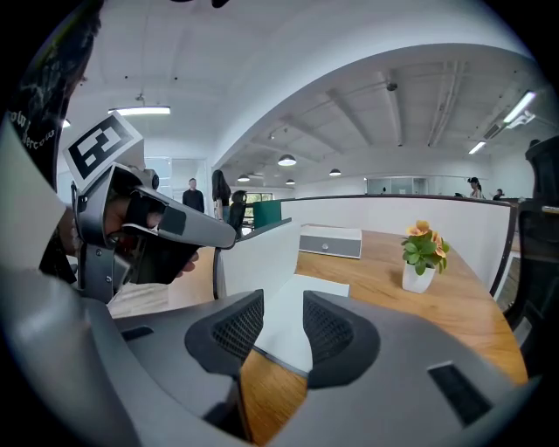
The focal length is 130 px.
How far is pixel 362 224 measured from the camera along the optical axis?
756 millimetres

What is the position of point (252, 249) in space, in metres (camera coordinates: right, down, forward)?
(-0.039, 0.028, 0.157)

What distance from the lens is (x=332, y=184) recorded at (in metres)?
3.754

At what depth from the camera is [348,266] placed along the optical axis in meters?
0.349

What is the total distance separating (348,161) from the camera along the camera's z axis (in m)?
3.374

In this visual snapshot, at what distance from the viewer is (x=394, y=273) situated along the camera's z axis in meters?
0.279

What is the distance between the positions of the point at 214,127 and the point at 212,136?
23.4 centimetres

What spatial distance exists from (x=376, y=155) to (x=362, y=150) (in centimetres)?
41.8

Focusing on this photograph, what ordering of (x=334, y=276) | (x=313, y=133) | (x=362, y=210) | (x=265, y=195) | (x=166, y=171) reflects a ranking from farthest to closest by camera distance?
1. (x=265, y=195)
2. (x=313, y=133)
3. (x=166, y=171)
4. (x=362, y=210)
5. (x=334, y=276)

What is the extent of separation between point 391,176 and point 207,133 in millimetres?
4390

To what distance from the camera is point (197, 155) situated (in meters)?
2.294

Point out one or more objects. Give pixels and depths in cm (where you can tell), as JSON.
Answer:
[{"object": "page", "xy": [293, 319], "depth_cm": 18.0}, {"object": "upright cover", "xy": [260, 253]}]

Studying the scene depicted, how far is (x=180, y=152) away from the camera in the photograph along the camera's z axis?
2.064m

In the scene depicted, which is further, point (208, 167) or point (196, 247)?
point (208, 167)

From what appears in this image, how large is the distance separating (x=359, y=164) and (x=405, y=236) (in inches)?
135.22

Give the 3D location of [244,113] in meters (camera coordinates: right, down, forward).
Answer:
(-0.556, -1.535, 1.423)

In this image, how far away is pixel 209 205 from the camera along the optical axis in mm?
2676

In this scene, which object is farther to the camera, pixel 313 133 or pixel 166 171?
pixel 313 133
